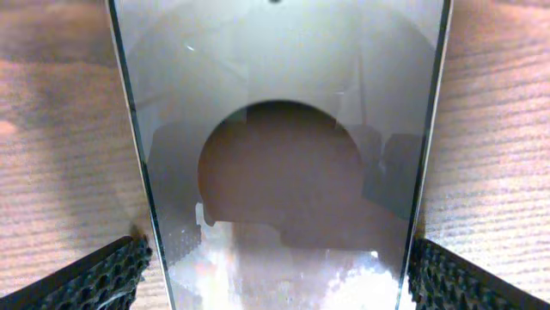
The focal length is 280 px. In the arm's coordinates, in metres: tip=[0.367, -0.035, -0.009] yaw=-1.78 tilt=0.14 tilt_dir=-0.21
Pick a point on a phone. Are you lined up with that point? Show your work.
Phone: pixel (279, 155)
Where the gripper would land: (274, 254)
Offset right in the image ≈ 0.002 m
Offset up in the image ≈ 0.038 m
Image right, in the arm's axes = (cos(yaw), sin(yaw)) = (cos(-1.78), sin(-1.78)) = (-0.208, -0.978)
Image up, in the arm's axes = (-sin(yaw), cos(yaw)) = (0.978, -0.208)
Move = offset right × image right + offset up × image up = 0.002 × (-0.208, -0.978) + 0.038 × (0.978, -0.208) = (0.037, -0.010) m
Goal = tip + move = (0.367, -0.035) + (0.037, -0.010) = (0.404, -0.045) m
Length of the move = √(0.037² + (-0.010)²) = 0.038 m
Lined up (within 0.02 m)? 0.038 ≥ 0.02, so no
